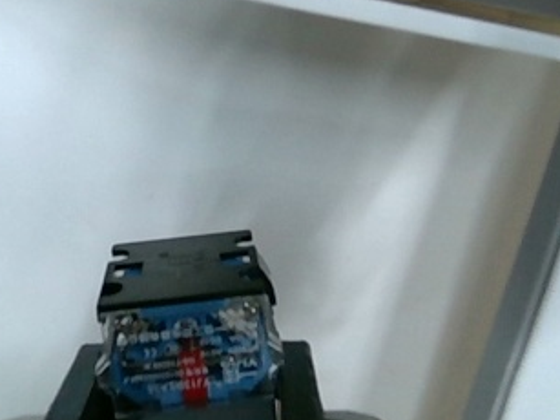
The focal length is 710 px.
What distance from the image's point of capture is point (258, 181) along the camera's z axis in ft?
0.685

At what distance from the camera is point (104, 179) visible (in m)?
0.197

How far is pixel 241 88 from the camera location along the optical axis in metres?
0.195

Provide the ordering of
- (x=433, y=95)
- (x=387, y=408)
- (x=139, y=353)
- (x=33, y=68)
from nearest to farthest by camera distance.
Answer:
(x=139, y=353) → (x=33, y=68) → (x=433, y=95) → (x=387, y=408)

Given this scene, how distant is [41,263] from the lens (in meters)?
0.203

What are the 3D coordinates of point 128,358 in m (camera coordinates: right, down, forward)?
(-0.029, 0.028, 0.138)

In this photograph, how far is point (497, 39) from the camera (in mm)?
137

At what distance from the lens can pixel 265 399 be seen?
0.140 m

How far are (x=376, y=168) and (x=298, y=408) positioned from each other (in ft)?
0.289

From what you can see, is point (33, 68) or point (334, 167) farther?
point (334, 167)

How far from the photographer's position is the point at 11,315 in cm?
20.7

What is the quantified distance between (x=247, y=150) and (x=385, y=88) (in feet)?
0.142

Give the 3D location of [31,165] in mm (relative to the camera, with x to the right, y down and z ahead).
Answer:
(-66, -12, 185)

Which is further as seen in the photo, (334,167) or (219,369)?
(334,167)

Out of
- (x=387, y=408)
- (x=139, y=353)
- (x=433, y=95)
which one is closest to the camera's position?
(x=139, y=353)

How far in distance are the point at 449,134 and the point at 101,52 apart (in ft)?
0.317

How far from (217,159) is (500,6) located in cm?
8.7

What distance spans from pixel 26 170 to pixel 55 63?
1.25 inches

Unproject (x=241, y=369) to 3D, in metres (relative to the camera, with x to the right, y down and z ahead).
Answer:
(-0.008, 0.030, 0.140)

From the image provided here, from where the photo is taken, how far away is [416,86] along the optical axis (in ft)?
0.637

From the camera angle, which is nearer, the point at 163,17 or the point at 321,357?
the point at 163,17

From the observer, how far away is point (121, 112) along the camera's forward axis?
18.7 centimetres

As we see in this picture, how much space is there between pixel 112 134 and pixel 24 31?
38 mm
